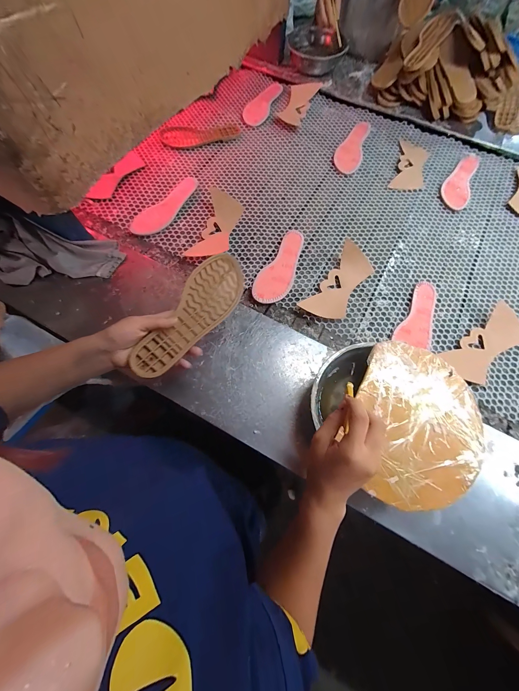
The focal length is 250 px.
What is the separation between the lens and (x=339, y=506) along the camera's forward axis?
0.952ft

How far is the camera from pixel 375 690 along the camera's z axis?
86.7 centimetres

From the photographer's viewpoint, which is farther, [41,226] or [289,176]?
[289,176]

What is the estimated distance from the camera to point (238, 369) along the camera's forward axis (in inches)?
18.49

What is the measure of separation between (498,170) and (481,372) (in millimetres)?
658

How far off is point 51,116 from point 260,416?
0.59 m

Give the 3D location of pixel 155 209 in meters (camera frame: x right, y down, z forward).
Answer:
(-0.271, -0.354, 0.642)

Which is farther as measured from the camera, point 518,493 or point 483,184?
point 483,184

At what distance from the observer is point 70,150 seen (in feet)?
1.38

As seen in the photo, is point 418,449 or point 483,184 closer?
point 418,449

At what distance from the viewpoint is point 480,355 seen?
20.47 inches

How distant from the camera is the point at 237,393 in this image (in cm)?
45.2

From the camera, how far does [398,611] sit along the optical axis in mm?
1005

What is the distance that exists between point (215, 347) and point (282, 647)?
0.39 metres

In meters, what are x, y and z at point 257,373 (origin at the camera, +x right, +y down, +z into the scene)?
(-0.004, 0.052, 0.468)

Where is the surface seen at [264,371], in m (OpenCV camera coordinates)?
(0.009, 0.050, 0.469)

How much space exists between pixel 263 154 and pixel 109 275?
1.929 feet

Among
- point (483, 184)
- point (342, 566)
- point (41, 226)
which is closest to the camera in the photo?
point (41, 226)

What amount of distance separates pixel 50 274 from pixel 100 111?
0.32 m

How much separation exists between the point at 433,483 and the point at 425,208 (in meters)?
0.69

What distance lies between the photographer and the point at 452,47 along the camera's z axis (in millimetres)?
715

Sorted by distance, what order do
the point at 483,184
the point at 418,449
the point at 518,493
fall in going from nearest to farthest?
the point at 418,449 < the point at 518,493 < the point at 483,184

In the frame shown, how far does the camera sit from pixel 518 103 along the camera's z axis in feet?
2.41
